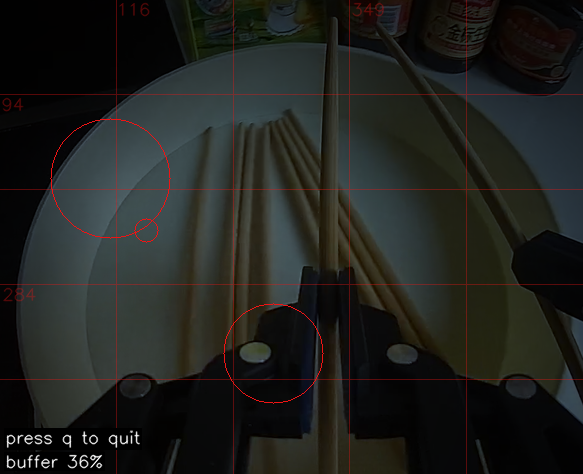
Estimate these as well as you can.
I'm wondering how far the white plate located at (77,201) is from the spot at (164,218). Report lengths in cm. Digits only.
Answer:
5.9
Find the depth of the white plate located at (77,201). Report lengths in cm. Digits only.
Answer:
21.2
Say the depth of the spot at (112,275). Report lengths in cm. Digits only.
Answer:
23.0
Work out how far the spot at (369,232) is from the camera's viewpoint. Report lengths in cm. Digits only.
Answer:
23.0
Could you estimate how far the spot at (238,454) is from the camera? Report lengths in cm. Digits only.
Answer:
5.8
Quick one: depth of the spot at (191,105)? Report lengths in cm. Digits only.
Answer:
24.3
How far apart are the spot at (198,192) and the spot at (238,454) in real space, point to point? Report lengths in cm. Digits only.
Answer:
20.5
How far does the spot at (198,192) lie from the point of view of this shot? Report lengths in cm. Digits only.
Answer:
24.5
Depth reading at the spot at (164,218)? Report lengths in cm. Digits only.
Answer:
24.3
